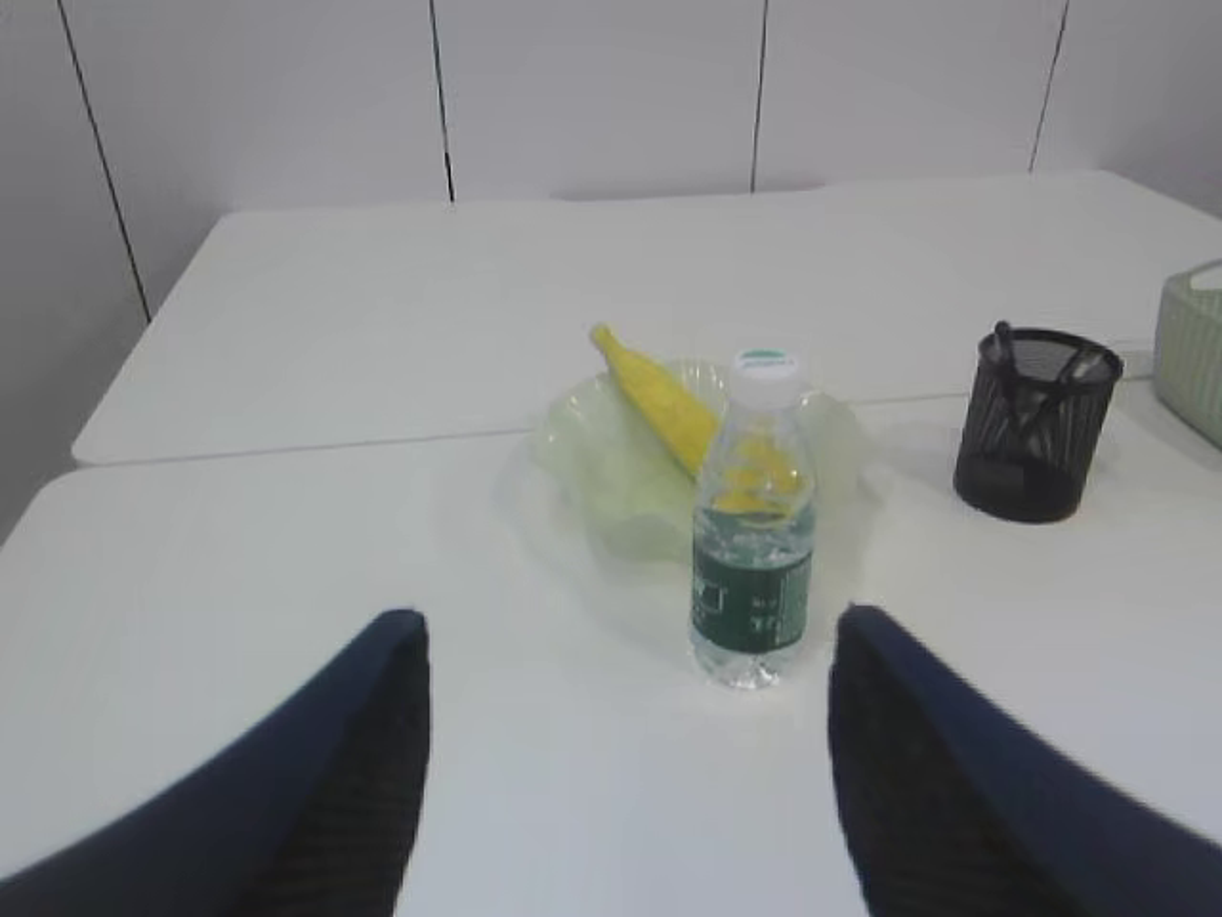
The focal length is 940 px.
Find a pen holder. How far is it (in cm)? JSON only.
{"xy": [1041, 392], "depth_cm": 55.4}
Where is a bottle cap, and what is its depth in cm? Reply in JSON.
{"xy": [766, 381], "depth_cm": 40.0}
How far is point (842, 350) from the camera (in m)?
0.81
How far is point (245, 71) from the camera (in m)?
1.07
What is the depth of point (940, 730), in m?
0.09
